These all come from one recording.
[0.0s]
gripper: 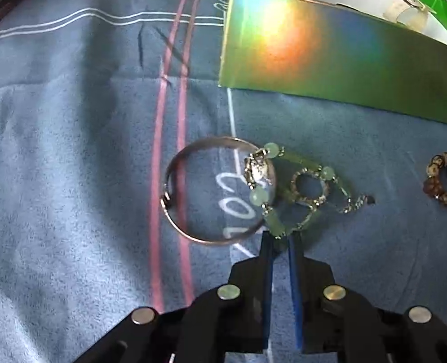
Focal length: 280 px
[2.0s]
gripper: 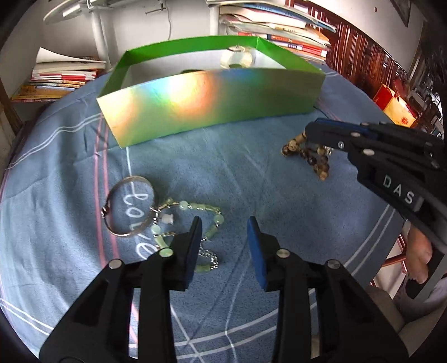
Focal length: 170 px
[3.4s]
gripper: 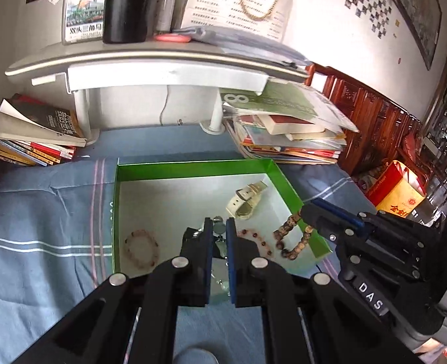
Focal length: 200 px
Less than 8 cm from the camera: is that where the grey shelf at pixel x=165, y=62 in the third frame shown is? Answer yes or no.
no

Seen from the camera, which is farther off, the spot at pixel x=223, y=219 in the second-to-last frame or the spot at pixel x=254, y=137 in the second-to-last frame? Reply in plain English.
Of the spot at pixel x=223, y=219 in the second-to-last frame and the spot at pixel x=254, y=137 in the second-to-last frame, the one farther from the camera is the spot at pixel x=254, y=137 in the second-to-last frame.

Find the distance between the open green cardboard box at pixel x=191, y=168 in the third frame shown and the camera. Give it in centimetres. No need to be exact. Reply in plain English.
The depth of the open green cardboard box at pixel x=191, y=168 in the third frame shown is 33 cm.

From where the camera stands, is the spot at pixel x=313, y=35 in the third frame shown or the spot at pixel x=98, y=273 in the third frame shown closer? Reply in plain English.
Depth-wise, of the spot at pixel x=313, y=35 in the third frame shown and the spot at pixel x=98, y=273 in the third frame shown, the nearer is the spot at pixel x=98, y=273 in the third frame shown.

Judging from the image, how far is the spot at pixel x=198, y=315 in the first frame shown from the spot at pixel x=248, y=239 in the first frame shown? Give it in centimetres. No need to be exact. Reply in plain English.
The segment joining the spot at pixel x=198, y=315 in the first frame shown and the spot at pixel x=248, y=239 in the first frame shown has a length of 7 cm.

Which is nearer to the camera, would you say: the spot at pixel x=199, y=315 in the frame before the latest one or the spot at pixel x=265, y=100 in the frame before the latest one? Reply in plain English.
Comparing the spot at pixel x=199, y=315 in the frame before the latest one and the spot at pixel x=265, y=100 in the frame before the latest one, the smaller distance from the camera belongs to the spot at pixel x=199, y=315 in the frame before the latest one.

